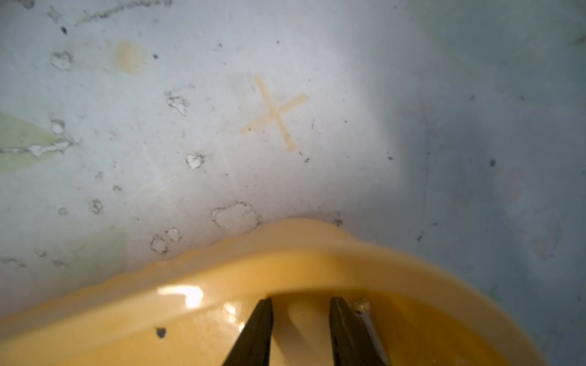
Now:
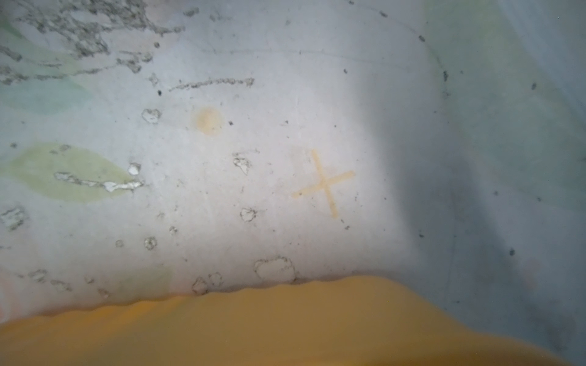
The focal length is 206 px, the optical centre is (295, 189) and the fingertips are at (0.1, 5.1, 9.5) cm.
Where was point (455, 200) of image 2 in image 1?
[426, 112]
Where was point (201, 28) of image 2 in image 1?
out of view
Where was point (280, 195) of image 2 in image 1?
[227, 133]
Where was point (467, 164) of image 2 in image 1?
[437, 68]
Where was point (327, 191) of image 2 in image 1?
[279, 122]
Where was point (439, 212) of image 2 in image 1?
[408, 129]
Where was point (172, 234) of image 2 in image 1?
[117, 193]
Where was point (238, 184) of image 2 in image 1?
[178, 127]
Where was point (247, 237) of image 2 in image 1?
[199, 185]
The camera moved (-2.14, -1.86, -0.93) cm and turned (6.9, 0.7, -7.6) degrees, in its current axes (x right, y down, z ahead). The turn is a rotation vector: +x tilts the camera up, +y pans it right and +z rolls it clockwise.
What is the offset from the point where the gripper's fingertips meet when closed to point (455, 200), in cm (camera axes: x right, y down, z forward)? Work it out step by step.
Same point in image 1: (426, 112)
Lens distortion: small, but non-square pixels can throw off triangulation
Depth: about 10.7 cm
Right of the camera = (x - centre x) * depth / focal length = (455 - 295) * 10.7 / 206 = 8.3 cm
Down from the camera = (y - centre y) * depth / focal length = (200 - 189) * 10.7 / 206 = 0.6 cm
Offset = (right, down, depth) - fingertips = (8.3, 0.6, 10.7) - (0.1, 5.1, 9.5) = (8.2, -4.5, 1.2) cm
If I closed now, would that point be between the fingertips? no
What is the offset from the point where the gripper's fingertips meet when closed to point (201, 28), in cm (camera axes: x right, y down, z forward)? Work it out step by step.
Same point in image 1: out of view, so can't triangulate
Depth: about 10.0 cm
Right of the camera: about -4.6 cm
Down from the camera: about -7.3 cm
Offset = (right, down, depth) - fingertips = (-4.6, -7.3, 10.0) - (0.1, 5.1, 9.5) = (-4.7, -12.4, 0.5) cm
If I closed now, would that point be between the fingertips? no
